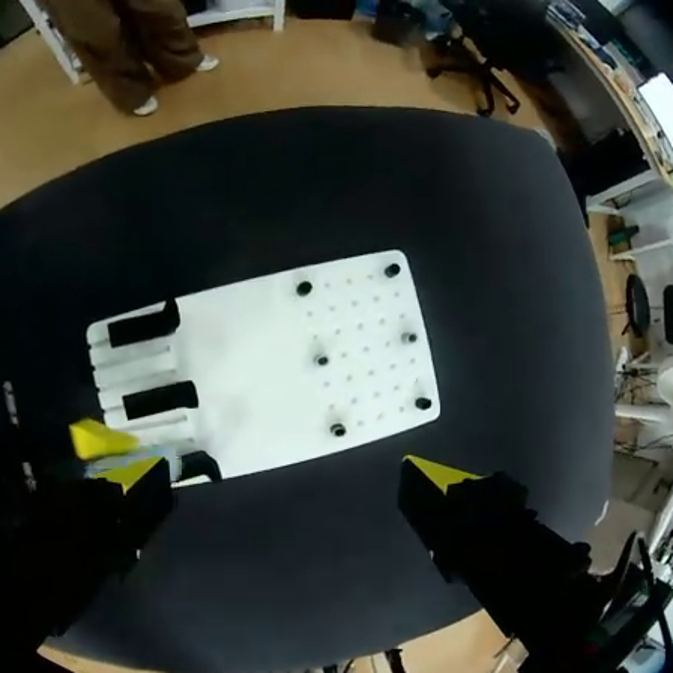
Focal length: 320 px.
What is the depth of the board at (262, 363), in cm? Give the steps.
Real span: about 15.8 cm
Edges: (242, 282), (287, 464)
Span in pixels = sqrt((287 - 242)^2 + (464 - 282)^2) = 187 px
Distance from the camera = focal length * real span / span in pixels = 320 * 15.8 / 187 = 27.0 cm
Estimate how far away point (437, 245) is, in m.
0.28
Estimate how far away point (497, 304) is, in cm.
28.7
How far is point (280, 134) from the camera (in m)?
0.27
